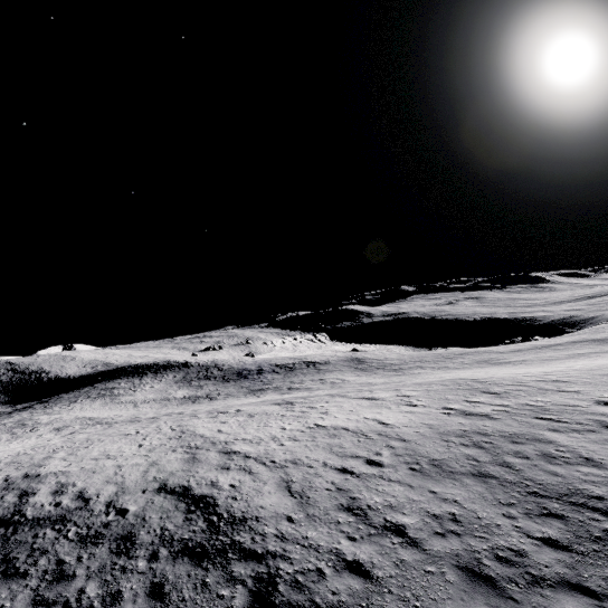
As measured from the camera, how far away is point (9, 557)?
30.5 ft

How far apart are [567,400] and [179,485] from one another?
16534mm

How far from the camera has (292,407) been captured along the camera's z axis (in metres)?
21.7

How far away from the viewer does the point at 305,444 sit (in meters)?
14.0

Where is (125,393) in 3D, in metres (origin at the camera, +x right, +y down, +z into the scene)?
(-30.46, 15.88, 63.73)

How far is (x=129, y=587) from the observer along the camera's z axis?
774 centimetres

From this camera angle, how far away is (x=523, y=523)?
7849 millimetres

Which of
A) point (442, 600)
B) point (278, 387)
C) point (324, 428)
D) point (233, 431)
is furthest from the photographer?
point (278, 387)

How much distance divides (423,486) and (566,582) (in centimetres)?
397

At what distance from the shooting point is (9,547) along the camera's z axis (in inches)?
382

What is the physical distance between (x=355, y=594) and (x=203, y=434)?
1232 cm

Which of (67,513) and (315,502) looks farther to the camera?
(67,513)

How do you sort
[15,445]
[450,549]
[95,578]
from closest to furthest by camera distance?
1. [450,549]
2. [95,578]
3. [15,445]

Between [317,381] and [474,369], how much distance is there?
21.7 meters

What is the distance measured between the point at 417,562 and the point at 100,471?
12.0m

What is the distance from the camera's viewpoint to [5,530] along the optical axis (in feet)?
34.6

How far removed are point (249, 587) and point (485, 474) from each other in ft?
23.1

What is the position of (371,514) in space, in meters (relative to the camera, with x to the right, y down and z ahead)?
(1.75, 5.40, 8.97)

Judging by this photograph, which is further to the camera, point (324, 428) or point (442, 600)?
point (324, 428)

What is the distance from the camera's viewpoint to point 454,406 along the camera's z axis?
1687cm

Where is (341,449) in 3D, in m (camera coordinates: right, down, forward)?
(1.42, 5.43, 13.06)

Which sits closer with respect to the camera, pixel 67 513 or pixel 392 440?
pixel 67 513

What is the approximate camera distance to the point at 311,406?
69.2 ft
